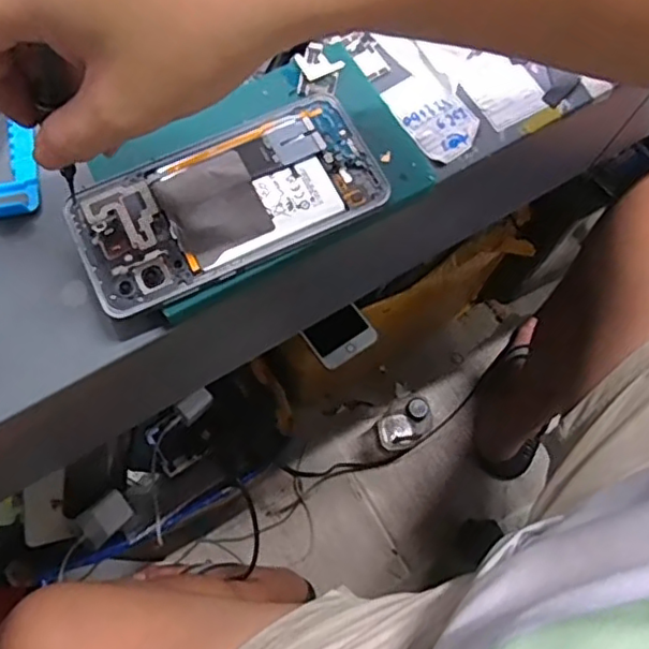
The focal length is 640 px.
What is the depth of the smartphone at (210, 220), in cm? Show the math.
Opposite edges: (82, 264), (367, 146)
Physical size across the line of sight: about 16.3 cm
Size in the image = sqrt((367 - 82)^2 + (264 - 146)^2) = 308 px
Distance from the camera = focal length * physical size / size in the image = 640 * 16.3 / 308 = 33.9 cm
